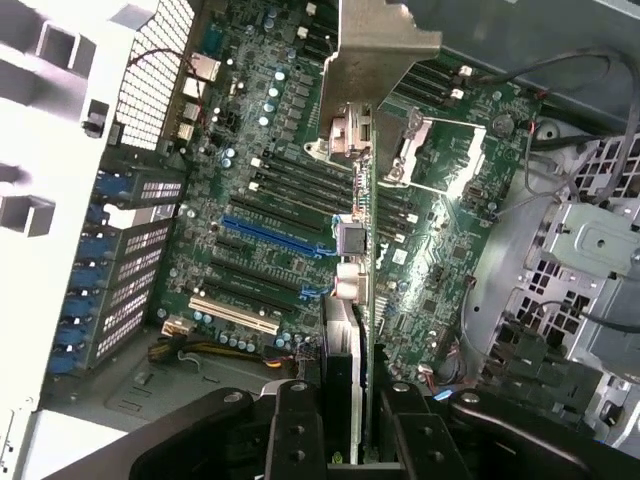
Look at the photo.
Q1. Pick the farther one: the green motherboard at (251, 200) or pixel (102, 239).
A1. The green motherboard at (251, 200)

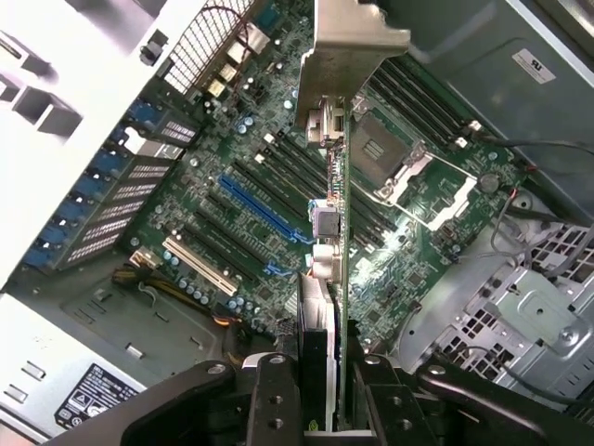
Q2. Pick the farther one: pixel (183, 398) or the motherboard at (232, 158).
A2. The motherboard at (232, 158)

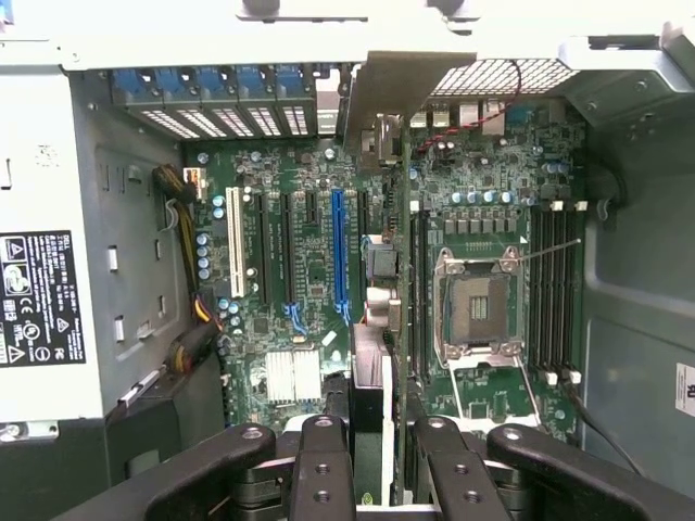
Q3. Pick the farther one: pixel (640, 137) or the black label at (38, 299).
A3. Pixel (640, 137)

